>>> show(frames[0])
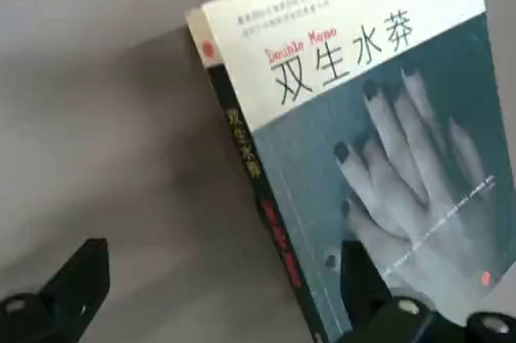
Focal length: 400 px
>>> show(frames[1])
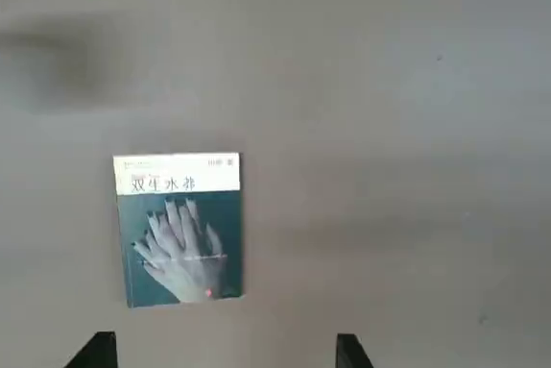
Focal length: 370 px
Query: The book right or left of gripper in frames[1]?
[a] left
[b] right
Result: [a]
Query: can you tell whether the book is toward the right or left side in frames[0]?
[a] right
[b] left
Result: [a]
